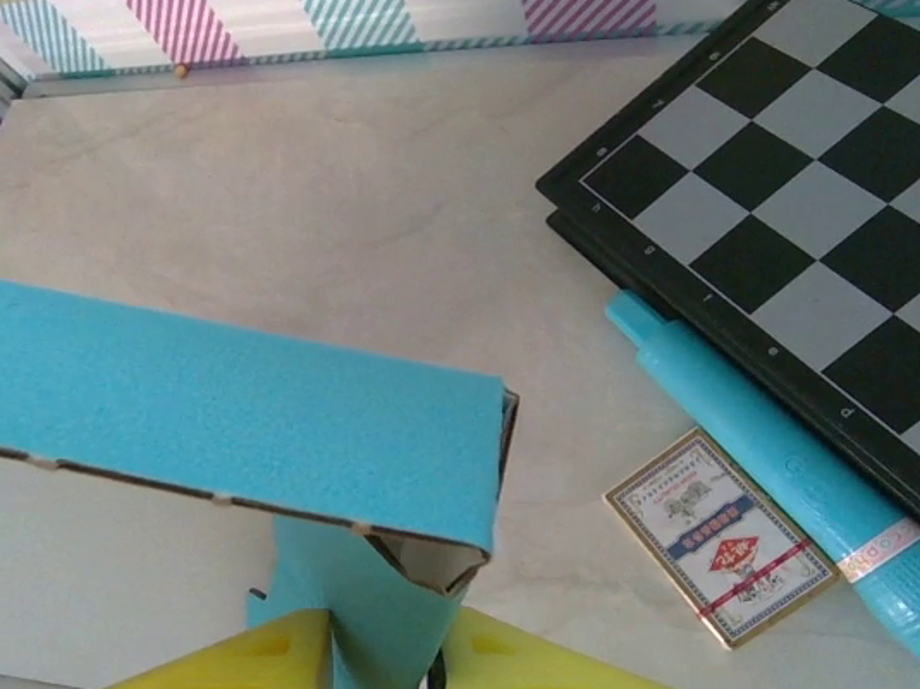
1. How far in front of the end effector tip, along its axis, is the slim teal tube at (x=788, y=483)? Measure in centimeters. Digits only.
18.6
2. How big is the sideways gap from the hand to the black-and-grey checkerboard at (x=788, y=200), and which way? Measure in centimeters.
right: 20.7
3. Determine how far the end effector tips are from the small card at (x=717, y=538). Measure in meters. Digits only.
0.280
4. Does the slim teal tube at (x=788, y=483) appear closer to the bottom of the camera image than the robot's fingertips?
no
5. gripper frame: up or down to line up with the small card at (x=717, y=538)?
down
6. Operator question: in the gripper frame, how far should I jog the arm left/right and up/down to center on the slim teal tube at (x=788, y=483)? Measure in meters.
right: 0.189 / down: 0.099
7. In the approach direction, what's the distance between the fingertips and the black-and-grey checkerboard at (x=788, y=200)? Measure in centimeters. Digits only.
27.3
